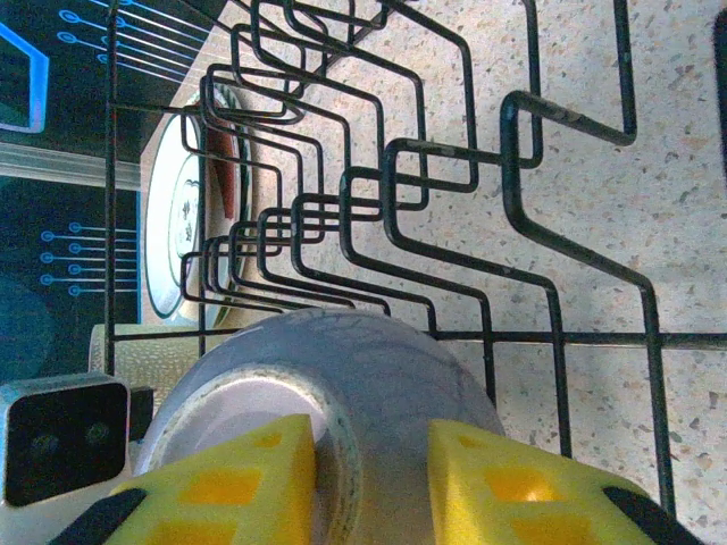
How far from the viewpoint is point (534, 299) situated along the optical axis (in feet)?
0.542

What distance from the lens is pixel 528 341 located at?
16.6cm

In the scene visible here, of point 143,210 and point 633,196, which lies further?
point 143,210

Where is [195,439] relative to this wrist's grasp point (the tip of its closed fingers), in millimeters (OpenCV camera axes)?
(-40, 3, 8)

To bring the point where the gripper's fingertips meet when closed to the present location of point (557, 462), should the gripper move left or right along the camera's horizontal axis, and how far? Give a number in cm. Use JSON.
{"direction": "right", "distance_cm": 2.9}

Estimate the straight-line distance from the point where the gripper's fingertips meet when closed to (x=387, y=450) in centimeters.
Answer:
0.4

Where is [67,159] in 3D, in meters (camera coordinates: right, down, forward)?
(-0.504, -0.199, 0.745)

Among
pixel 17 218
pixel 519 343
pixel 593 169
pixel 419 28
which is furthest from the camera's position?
pixel 17 218

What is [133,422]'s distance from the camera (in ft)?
0.639

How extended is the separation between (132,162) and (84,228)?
143 millimetres

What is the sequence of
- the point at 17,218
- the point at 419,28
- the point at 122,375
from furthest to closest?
the point at 17,218
the point at 122,375
the point at 419,28

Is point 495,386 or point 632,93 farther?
point 495,386

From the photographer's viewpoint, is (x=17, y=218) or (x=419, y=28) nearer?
(x=419, y=28)

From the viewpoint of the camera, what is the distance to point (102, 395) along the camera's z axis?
0.597ft

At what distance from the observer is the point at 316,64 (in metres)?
0.295

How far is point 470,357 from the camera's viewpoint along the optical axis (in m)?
0.188

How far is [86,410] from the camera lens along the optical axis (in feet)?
0.583

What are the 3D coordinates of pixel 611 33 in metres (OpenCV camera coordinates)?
(0.081, -0.080, 0.144)

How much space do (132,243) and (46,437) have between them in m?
0.730

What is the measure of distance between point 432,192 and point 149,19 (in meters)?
0.425

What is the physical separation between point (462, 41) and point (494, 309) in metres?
0.117

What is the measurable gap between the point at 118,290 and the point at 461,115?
0.775m

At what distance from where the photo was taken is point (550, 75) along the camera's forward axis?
0.162 m

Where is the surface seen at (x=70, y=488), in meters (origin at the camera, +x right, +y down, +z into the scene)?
(-0.116, 0.084, 0.174)

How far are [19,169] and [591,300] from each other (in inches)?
34.14

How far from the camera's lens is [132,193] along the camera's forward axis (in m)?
0.826

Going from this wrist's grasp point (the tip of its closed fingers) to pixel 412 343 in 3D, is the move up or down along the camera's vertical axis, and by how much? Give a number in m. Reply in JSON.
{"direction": "up", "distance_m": 0.018}
